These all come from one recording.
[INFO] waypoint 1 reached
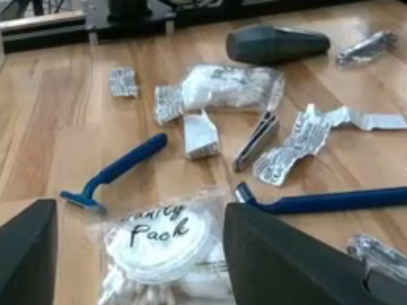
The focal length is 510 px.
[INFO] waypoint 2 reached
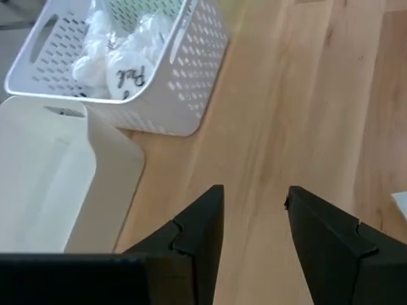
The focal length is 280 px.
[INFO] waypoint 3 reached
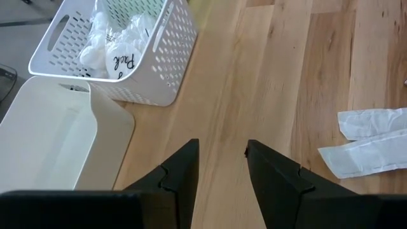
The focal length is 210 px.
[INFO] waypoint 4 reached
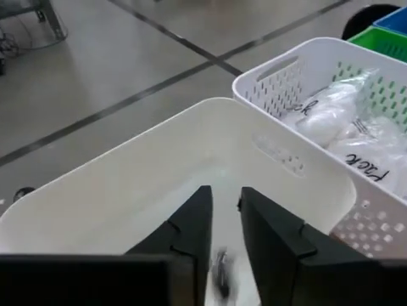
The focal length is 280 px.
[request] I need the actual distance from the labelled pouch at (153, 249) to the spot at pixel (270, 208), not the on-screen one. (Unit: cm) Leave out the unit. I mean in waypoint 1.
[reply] 8.2
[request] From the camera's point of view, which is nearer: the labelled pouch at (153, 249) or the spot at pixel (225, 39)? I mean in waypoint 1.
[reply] labelled pouch at (153, 249)
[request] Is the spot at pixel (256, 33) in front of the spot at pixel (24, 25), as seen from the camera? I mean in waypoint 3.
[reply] yep
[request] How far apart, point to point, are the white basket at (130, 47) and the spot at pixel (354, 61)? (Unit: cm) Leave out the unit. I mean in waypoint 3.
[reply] 24.6
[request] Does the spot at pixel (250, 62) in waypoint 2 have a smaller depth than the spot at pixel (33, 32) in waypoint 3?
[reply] yep
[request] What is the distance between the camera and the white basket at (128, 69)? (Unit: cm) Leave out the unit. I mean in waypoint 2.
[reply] 26.5
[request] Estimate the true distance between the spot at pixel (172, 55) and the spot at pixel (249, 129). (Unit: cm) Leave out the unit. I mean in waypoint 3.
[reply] 12.0
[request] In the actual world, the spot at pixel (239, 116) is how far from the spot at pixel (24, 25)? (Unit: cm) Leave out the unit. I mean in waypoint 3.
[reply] 363.5
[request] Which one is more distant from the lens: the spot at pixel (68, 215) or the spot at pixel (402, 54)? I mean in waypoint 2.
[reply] spot at pixel (68, 215)
